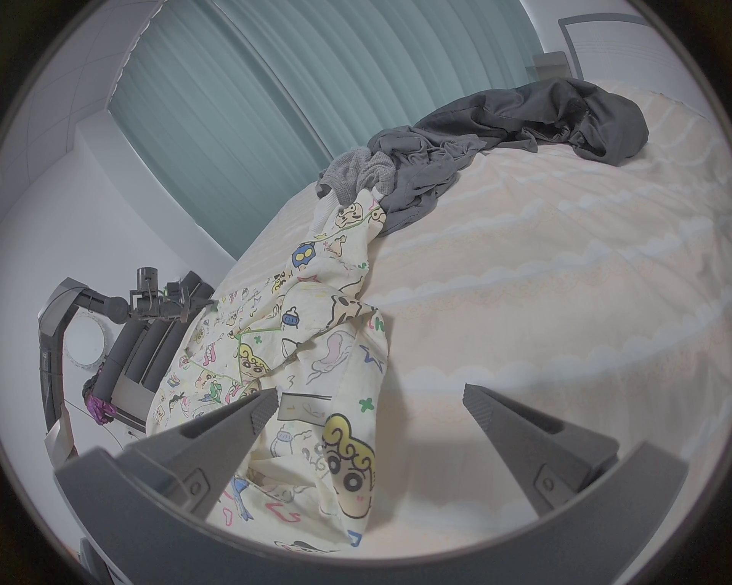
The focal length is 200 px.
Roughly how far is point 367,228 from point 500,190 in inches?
6.77

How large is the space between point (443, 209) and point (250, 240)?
85.22 inches

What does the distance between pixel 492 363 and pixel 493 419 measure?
4.8 centimetres

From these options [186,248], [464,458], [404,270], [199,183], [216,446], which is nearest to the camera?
[216,446]

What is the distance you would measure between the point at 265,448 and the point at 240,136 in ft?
6.02

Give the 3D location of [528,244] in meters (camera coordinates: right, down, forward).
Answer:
(0.137, -0.040, 0.135)

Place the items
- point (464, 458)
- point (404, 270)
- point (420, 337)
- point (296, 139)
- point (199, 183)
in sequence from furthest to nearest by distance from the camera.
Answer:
1. point (199, 183)
2. point (296, 139)
3. point (404, 270)
4. point (420, 337)
5. point (464, 458)

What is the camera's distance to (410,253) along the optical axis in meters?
0.21

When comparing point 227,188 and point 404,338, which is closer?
point 404,338

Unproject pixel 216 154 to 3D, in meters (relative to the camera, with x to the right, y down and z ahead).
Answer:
(-1.242, -1.148, 1.180)

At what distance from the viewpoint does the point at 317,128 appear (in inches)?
41.84

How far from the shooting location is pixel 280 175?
1339 millimetres

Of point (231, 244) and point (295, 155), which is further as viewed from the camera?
point (231, 244)

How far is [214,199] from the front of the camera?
4.940 feet

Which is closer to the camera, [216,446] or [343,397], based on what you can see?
[216,446]

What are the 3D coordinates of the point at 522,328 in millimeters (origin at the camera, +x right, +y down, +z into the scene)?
(99, 23, 103)

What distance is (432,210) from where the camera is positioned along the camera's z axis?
24.2cm

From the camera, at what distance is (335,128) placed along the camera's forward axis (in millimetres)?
1060

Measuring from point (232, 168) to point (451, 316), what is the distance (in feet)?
6.43

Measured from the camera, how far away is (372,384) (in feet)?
0.36

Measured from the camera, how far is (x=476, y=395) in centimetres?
7.6

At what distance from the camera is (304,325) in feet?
0.50

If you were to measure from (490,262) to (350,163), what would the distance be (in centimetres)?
26.6
